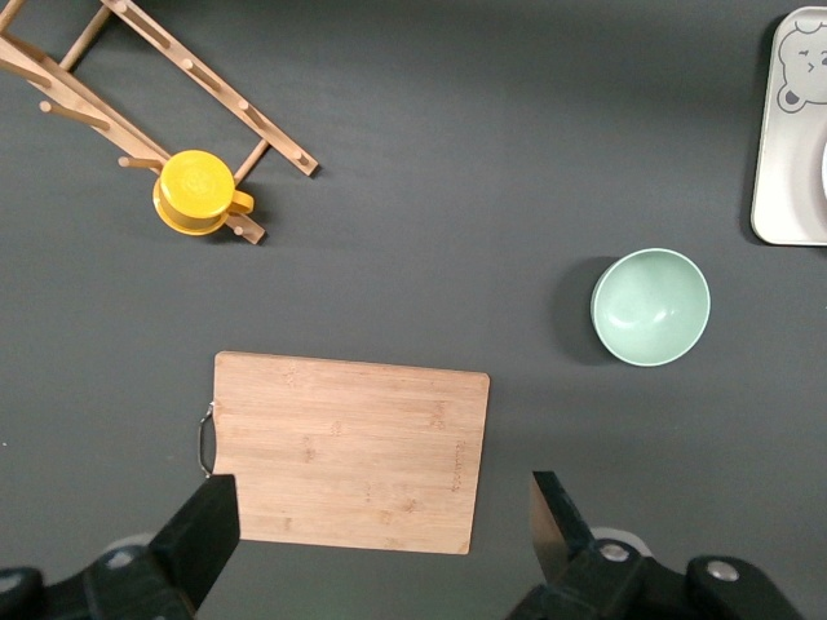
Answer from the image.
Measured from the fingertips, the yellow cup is 41.4 centimetres away.
